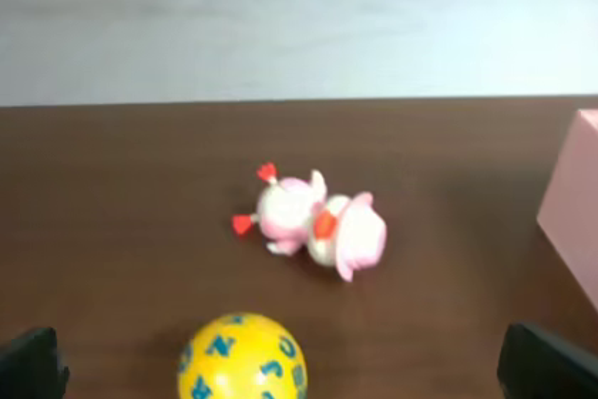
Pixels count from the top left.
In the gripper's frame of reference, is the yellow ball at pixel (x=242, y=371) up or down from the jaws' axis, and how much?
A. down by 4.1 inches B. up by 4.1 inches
A. down by 4.1 inches
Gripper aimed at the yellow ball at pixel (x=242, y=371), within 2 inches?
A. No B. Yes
A. No
